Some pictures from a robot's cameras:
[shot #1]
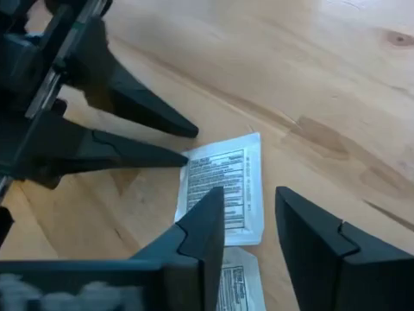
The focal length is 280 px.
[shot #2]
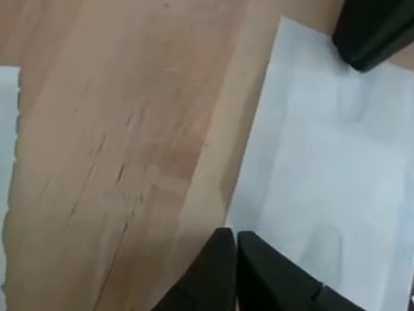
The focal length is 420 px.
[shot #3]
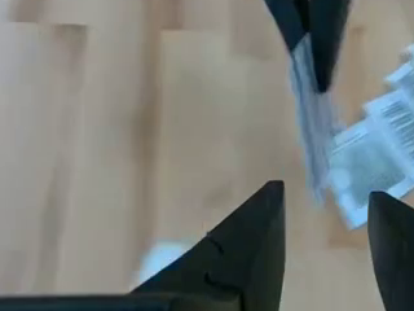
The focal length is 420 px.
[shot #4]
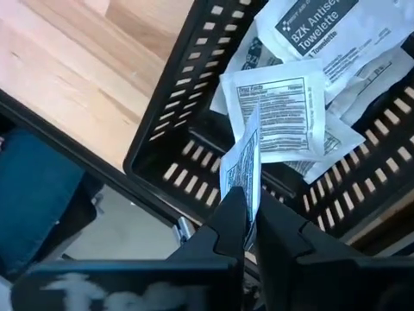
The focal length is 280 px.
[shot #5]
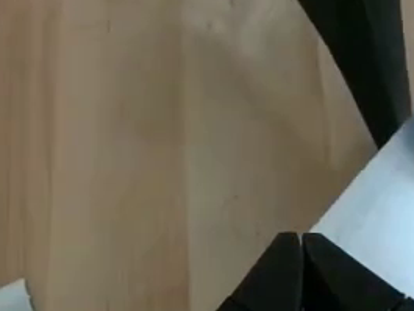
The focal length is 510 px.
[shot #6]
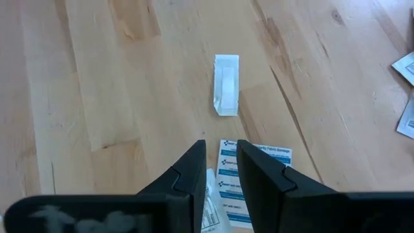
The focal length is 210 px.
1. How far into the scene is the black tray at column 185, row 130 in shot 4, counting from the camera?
17.7 cm
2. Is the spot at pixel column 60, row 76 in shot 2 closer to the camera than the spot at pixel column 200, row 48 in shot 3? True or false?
True
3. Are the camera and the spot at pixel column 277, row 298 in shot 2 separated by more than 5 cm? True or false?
True
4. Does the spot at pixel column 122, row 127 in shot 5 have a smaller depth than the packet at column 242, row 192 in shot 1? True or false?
False
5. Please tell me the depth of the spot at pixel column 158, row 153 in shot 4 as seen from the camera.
15.9 cm
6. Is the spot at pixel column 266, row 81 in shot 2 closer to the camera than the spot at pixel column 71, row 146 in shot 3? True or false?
True
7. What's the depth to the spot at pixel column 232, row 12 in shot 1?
19.5 cm
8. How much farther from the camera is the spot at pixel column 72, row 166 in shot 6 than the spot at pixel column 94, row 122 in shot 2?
6.1 cm
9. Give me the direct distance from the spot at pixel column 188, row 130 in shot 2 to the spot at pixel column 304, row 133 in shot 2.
3.6 cm
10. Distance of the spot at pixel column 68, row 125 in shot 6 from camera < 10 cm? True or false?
False
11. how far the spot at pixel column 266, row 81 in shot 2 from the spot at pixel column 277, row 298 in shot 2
7.8 cm
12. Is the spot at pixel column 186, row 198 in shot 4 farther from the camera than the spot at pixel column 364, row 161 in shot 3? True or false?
False
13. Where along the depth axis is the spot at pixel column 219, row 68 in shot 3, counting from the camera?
25.9 cm
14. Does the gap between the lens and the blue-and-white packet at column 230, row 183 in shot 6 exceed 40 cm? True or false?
False
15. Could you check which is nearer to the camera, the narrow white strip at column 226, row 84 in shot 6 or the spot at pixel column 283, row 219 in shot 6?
The spot at pixel column 283, row 219 in shot 6
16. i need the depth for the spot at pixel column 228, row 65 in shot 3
26.0 cm
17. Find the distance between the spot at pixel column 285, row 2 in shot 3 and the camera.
15.3 cm
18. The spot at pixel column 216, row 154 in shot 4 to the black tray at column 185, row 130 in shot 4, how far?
2.5 cm
